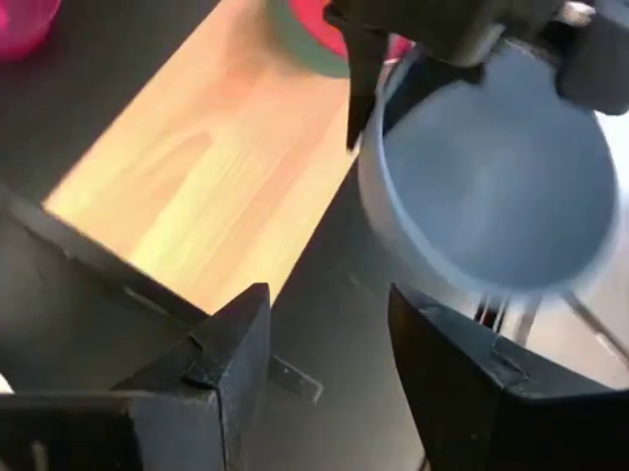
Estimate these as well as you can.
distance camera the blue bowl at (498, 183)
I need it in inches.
roughly 11.1 inches
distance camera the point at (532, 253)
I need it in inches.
roughly 10.1 inches
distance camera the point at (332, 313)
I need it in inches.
roughly 18.3 inches
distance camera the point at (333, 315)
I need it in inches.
roughly 18.2 inches
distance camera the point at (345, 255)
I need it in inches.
roughly 19.0 inches
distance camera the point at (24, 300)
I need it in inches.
roughly 12.9 inches
